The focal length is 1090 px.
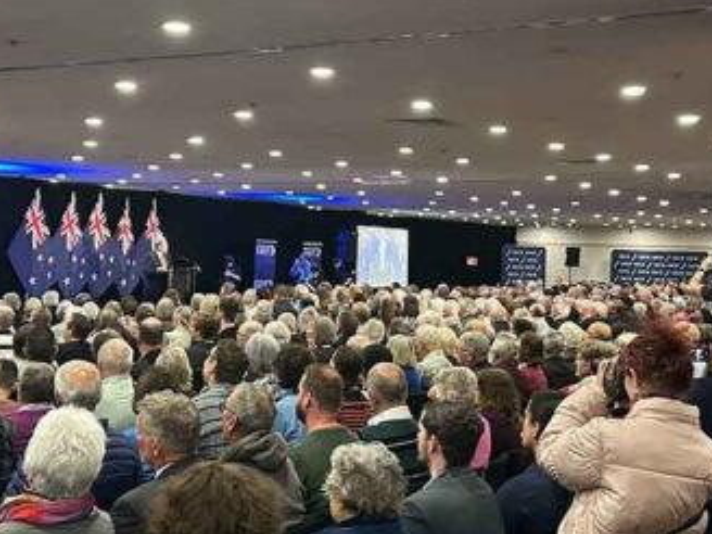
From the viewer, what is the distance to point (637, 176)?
18.1 m

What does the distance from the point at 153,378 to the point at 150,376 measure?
1 cm

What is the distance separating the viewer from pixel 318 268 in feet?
101

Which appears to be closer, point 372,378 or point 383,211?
point 372,378

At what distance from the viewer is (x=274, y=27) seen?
24.2 feet

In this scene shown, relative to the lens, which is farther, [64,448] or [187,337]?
[187,337]

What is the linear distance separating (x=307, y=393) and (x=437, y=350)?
3.05m

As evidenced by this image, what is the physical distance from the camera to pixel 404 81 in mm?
9356

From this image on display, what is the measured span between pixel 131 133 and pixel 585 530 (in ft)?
36.4

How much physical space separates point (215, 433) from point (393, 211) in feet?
89.1

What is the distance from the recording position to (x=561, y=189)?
21172 mm

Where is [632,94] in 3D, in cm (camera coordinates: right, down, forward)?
(243, -151, 982)

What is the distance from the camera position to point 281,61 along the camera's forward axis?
8681mm

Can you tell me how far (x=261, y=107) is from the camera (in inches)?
441

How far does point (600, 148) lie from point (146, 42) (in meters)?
7.62

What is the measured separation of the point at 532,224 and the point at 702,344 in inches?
1181

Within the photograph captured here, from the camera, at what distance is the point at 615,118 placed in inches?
444

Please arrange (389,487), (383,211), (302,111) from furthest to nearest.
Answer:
(383,211)
(302,111)
(389,487)

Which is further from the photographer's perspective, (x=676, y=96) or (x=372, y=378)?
(x=676, y=96)

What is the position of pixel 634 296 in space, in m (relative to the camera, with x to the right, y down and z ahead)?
(4.70, 0.51, 18.71)

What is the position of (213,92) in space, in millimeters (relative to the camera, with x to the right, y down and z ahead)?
(-1339, -1635, 10220)

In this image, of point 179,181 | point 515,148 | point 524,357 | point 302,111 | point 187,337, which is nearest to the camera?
point 524,357

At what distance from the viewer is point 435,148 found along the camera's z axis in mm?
14523
